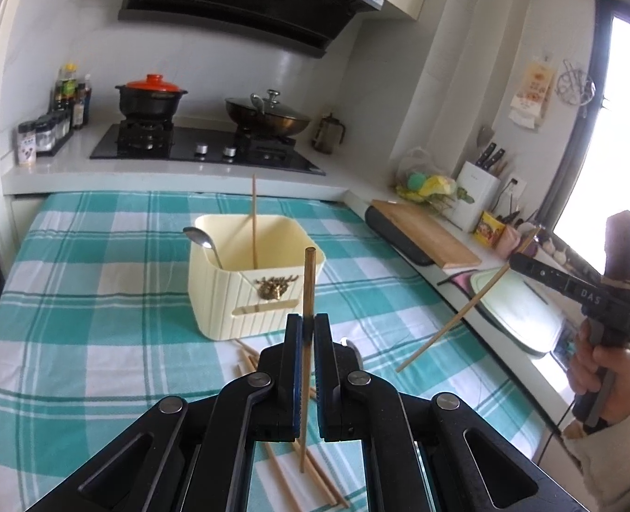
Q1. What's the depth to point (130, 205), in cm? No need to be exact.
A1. 54 cm.

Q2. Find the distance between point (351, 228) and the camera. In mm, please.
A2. 810 mm.

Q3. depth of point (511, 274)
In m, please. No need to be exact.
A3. 0.78 m.

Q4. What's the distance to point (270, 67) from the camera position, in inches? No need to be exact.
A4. 42 in.

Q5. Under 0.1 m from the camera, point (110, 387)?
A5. No.

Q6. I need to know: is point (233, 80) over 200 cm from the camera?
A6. No.

